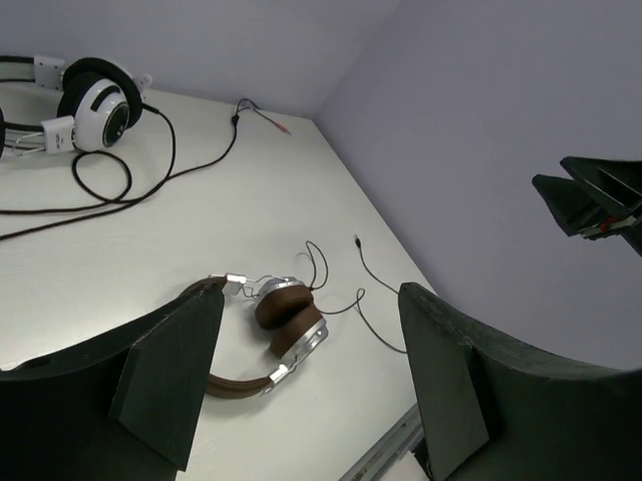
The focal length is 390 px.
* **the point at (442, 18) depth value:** 82.5 centimeters
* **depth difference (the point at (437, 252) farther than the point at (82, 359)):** 82.3 centimeters
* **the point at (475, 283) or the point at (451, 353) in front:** the point at (451, 353)
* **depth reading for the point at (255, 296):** 54.3 centimeters
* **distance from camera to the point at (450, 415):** 9.1 centimeters
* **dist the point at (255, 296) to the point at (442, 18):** 71.1 centimeters
